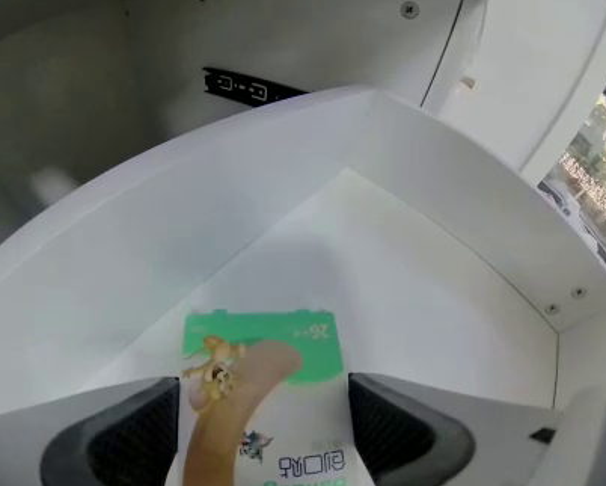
1. Report the depth value at point x=324, y=390. Answer in millimeters.
Around 99 millimeters.
2. How much distance separates the camera from the green-and-white bandage packet at x=261, y=456? Answer in millimeters.
Around 81 millimeters.
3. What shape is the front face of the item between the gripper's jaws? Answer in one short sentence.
Its front face is roughly rectangular.
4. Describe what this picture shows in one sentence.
A gripper holds a small green-and-white packet printed with cartoon characters over a white drawer-like compartment with a curved rim.
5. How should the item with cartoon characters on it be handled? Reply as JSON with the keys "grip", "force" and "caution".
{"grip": "hold it by its two opposite sides", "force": "gentle", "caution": "avoid squeezing hard enough to crush or crease the packaging"}
6. For this image, determine the depth of point x=211, y=317. Answer in millimeters.
Around 107 millimeters.
